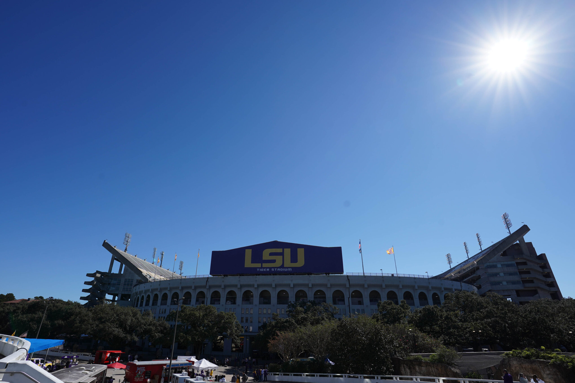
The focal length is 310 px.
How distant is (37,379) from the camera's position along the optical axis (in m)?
11.8

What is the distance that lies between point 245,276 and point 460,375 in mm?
50836

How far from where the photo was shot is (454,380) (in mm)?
18219

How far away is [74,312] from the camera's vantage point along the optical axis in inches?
2090

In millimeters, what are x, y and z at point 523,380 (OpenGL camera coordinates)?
(11371, -9123, -15000)

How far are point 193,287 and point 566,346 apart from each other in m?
60.8

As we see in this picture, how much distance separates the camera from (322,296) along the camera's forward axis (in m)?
66.2

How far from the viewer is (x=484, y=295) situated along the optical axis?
7356 centimetres

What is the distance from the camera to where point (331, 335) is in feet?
91.0

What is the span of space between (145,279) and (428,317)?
64759 mm

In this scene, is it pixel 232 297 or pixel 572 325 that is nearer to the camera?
pixel 572 325

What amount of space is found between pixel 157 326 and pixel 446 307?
48.3 meters

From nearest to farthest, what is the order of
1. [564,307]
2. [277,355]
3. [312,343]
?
[312,343] → [564,307] → [277,355]

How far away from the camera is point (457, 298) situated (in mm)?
52031

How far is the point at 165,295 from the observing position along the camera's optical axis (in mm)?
70812

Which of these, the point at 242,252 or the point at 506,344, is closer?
the point at 506,344

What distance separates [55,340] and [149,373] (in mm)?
9523

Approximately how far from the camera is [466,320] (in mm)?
41469

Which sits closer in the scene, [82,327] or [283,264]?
[82,327]

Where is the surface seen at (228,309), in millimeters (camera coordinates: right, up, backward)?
(-12221, -24396, -63969)

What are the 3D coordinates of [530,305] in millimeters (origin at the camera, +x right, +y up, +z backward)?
(30856, -14551, -39500)

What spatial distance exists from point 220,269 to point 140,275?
2506 centimetres

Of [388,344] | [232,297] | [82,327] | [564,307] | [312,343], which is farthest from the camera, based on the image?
[232,297]
